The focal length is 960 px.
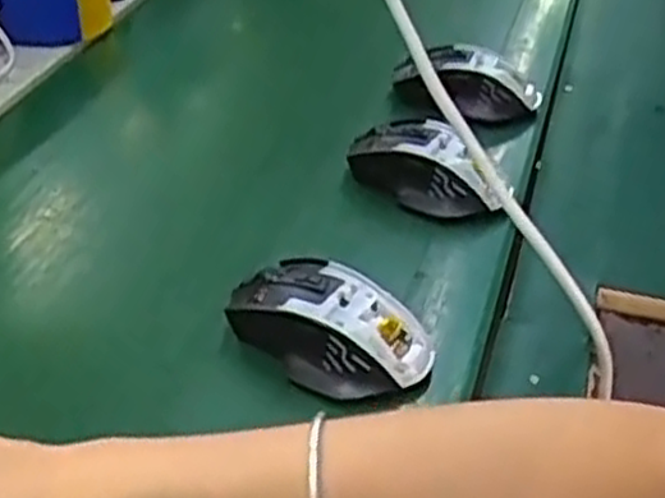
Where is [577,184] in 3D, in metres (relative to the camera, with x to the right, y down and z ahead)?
(0.158, -0.042, 0.610)

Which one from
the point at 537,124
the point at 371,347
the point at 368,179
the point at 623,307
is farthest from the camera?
the point at 537,124

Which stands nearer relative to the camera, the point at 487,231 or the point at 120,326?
the point at 487,231

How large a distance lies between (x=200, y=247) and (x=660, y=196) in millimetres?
315

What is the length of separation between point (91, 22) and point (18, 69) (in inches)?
3.14

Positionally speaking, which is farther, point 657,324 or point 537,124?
point 537,124

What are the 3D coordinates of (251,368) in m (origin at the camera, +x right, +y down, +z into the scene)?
(-0.045, 0.066, 0.529)

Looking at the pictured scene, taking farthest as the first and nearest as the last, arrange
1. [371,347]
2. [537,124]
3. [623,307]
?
[537,124] > [623,307] > [371,347]

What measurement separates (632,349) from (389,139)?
8.48 inches

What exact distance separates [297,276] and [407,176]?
0.148 metres

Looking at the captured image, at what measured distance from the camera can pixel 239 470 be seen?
347 millimetres

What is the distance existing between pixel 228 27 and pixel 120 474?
101.2 cm

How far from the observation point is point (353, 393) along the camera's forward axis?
49.8 centimetres

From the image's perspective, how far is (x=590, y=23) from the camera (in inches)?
36.26

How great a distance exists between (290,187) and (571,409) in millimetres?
339

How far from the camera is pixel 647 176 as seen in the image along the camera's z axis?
2.024 feet

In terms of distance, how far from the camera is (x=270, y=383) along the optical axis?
51.7cm

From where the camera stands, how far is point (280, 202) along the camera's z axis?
0.656 metres

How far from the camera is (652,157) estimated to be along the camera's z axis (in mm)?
629

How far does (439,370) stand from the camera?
1.694ft

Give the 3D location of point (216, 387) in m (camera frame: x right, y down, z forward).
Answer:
(-0.066, 0.079, 0.546)

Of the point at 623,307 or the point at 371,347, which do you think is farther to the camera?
the point at 623,307

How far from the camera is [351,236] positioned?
62.3 centimetres
